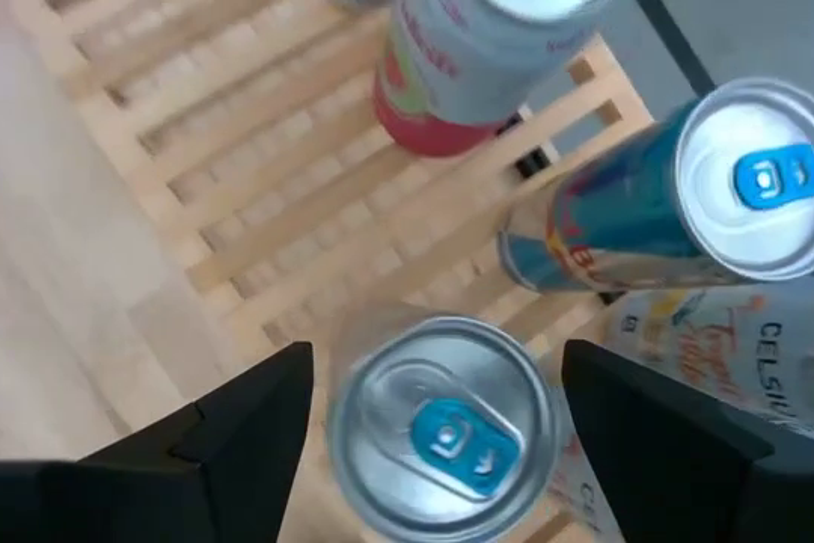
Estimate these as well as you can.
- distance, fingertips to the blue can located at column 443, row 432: 1.6 cm
